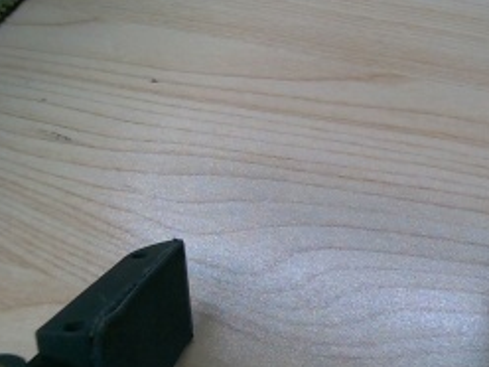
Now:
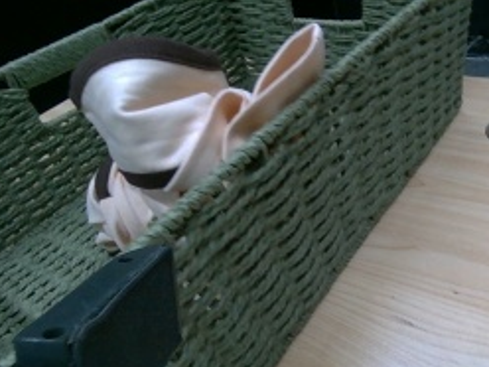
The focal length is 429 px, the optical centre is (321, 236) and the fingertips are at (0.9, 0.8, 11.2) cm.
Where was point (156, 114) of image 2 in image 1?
out of view
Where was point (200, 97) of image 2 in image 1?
out of view
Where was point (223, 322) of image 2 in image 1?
out of view
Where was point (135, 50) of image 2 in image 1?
out of view
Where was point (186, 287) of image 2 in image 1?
out of view
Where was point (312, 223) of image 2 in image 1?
out of view
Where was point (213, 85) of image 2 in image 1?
out of view
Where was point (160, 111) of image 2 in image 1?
out of view
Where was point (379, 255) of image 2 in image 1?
[30, 36]
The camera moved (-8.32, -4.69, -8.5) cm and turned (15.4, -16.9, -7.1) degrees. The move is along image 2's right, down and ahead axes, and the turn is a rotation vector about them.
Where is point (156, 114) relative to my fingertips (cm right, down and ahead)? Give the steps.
Same point in image 1: out of view, so can't triangulate
Estimated depth ≈ 16.3 cm
Right of the camera = (x - centre x) × depth / focal length = (156 - 321) × 16.3 / 429 = -6.3 cm
Down from the camera = (y - centre y) × depth / focal length = (114 - 236) × 16.3 / 429 = -4.6 cm
Offset = (right, down, depth) - fingertips = (-6.3, -4.6, 16.3) - (0.9, 0.8, 11.2) = (-7.2, -5.4, 5.1) cm
Between the fingers? no
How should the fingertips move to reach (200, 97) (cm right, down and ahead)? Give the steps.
Same point in image 1: out of view, so can't triangulate
Estimated depth ≈ 17.3 cm
Right of the camera = (x - centre x) × depth / focal length = (200 - 321) × 17.3 / 429 = -4.9 cm
Down from the camera = (y - centre y) × depth / focal length = (97 - 236) × 17.3 / 429 = -5.6 cm
Offset = (right, down, depth) - fingertips = (-4.9, -5.6, 17.3) - (0.9, 0.8, 11.2) = (-5.8, -6.4, 6.1) cm
Between the fingers? no
